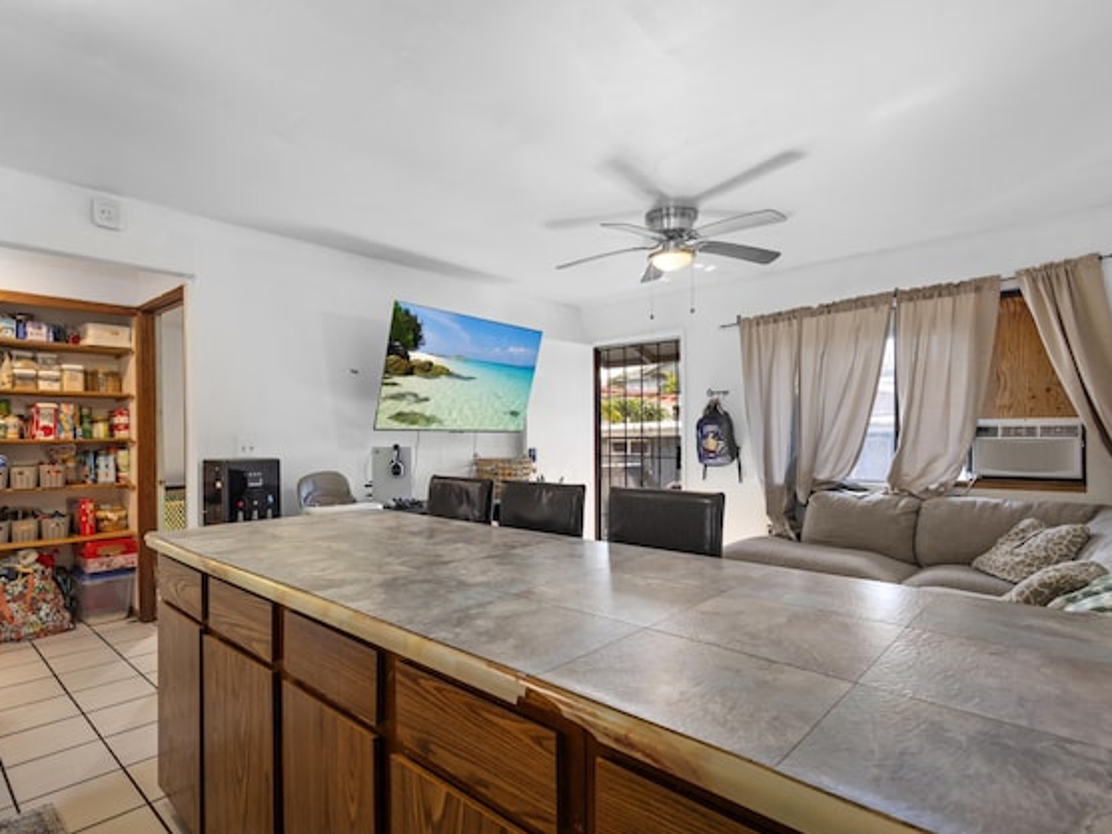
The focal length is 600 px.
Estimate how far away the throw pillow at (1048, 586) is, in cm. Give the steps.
Edge pixels: (1013, 602), (1095, 561)
Actual size ≈ 30.0 cm
Size in pixels = √((1095 − 1013)² + (602 − 561)²) = 92 px
Distance = focal length × actual size / size in pixels = 600 × 30.0 / 92 = 195.7 cm
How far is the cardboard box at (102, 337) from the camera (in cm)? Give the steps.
Edge pixels: (79, 332), (132, 338)
Actual size ≈ 35.8 cm
Size in pixels = √((132 − 79)² + (338 − 332)²) = 53 px
Distance = focal length × actual size / size in pixels = 600 × 35.8 / 53 = 405.3 cm
